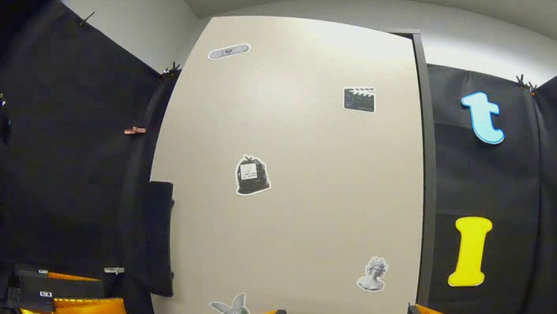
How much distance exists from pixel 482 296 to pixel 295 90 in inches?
41.33

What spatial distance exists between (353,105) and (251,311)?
35.1 centimetres

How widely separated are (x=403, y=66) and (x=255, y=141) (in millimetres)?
272

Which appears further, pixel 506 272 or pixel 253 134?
pixel 506 272

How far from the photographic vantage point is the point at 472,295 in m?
0.605

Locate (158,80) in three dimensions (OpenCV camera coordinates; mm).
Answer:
(-677, -488, 1226)

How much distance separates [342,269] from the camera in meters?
0.280

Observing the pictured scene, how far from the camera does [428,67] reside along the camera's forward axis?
908 mm

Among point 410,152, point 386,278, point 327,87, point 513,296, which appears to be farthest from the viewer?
point 513,296

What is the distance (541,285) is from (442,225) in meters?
0.583

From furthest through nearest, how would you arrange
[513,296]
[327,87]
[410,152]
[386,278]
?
[513,296] → [327,87] → [410,152] → [386,278]

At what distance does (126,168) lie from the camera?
3.188 feet

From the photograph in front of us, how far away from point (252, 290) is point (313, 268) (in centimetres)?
8.8

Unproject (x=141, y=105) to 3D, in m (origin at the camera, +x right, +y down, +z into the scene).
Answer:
(-0.708, -0.316, 1.137)

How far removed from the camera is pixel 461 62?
93.6cm

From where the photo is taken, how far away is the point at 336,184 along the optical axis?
1.025ft

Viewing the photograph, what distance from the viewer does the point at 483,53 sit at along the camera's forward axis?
93.4 centimetres

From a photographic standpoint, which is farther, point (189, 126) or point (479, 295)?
point (479, 295)

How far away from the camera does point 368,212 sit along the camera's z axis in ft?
0.976

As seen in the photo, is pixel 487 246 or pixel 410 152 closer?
pixel 410 152

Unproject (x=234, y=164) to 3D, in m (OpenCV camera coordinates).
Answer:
(-0.059, 0.011, 0.333)

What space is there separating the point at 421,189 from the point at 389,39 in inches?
12.10

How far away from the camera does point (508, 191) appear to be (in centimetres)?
67.3
